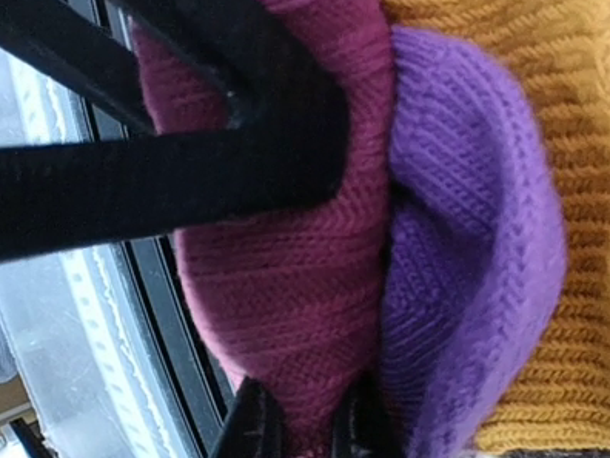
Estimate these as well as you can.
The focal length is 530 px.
**camera-to-point at (25,378) minus camera-to-point at (429,104)? Answer in m. No need to be exact. Number only.**
0.44

**Am I right that the point at (442,375) is closer to the camera than the point at (182,432), or not? (yes/no)**
yes

**Please determine whether the point at (46,457) is closer to the camera than the point at (328,373). (yes/no)**
no

